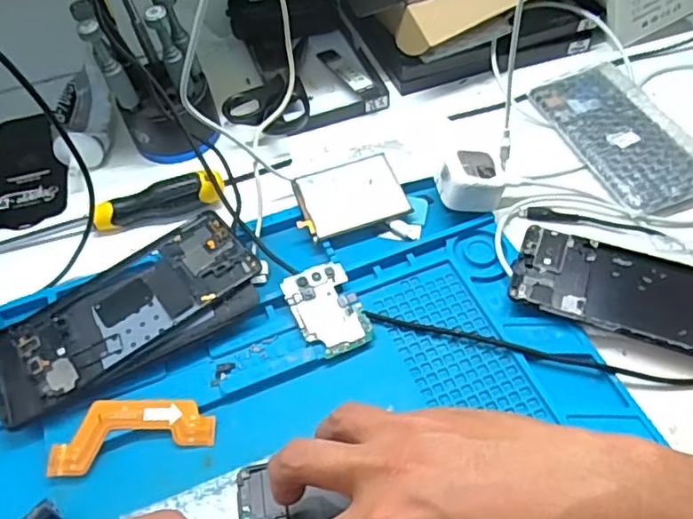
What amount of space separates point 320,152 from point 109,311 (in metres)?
0.213

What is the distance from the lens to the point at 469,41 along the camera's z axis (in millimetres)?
555

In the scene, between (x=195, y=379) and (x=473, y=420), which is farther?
(x=195, y=379)

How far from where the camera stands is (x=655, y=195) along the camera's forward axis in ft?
1.497

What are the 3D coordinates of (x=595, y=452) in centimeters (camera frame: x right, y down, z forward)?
(10.0, 7.8, 24.0)

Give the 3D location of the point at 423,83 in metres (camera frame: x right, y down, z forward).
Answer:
(0.073, -0.167, 0.565)

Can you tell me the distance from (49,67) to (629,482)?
2.108 feet

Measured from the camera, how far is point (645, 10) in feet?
1.879

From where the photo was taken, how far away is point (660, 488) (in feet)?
0.751

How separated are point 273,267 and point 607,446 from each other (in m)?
0.269

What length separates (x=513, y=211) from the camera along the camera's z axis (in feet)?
1.547

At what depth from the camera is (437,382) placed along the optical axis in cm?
38.5

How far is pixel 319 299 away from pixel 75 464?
18.2 cm

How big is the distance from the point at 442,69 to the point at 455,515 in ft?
1.397

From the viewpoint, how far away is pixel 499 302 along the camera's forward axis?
16.55 inches

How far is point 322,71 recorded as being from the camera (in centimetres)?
59.4

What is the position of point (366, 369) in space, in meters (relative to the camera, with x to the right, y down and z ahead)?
(0.013, 0.073, 0.394)

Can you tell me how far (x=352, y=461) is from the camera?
0.866 feet

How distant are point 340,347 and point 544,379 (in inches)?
5.21

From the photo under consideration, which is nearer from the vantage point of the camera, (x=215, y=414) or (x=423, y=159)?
(x=215, y=414)

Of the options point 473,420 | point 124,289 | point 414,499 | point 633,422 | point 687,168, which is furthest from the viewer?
point 687,168

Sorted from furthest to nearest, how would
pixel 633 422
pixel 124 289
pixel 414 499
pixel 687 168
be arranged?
pixel 687 168, pixel 124 289, pixel 633 422, pixel 414 499

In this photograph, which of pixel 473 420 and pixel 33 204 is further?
pixel 33 204
